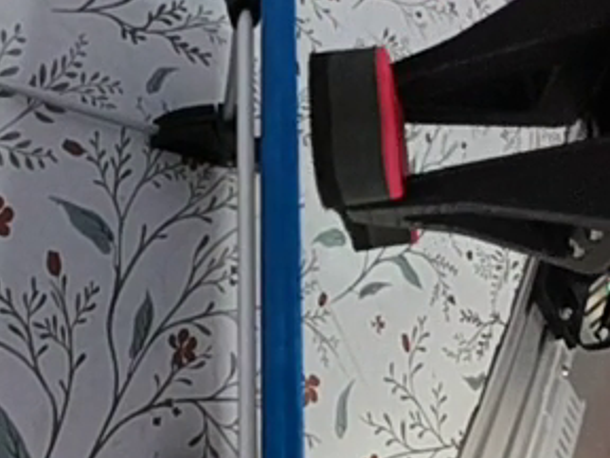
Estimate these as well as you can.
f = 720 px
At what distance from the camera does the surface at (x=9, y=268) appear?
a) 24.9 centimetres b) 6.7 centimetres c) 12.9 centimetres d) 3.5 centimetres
a)
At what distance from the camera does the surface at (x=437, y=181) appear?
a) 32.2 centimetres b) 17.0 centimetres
b)
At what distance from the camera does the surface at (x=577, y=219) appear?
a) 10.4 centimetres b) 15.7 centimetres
b)
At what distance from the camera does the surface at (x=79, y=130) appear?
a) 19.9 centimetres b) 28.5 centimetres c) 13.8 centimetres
b)
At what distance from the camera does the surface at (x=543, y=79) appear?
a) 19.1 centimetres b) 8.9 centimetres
a)
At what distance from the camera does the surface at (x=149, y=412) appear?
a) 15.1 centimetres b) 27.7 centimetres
b)
